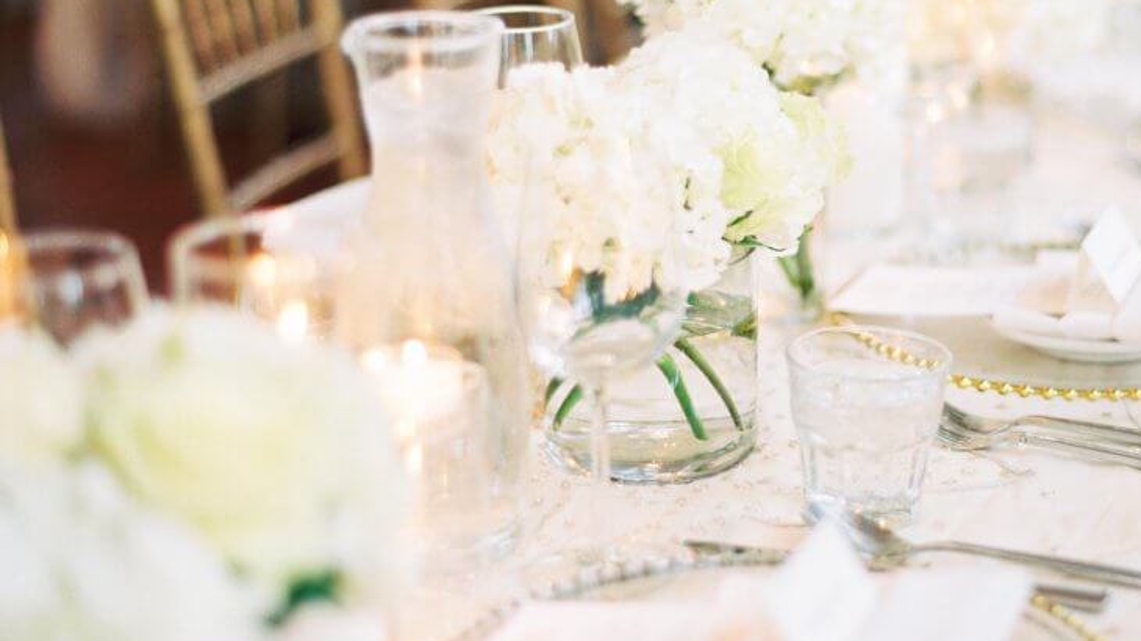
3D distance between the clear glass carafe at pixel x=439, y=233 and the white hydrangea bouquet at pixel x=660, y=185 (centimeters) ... 11
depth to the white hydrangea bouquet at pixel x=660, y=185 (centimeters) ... 142
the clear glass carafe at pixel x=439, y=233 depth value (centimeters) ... 139
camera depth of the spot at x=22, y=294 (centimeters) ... 134
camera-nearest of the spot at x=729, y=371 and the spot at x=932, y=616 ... spot at x=932, y=616
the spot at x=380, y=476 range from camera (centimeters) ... 113
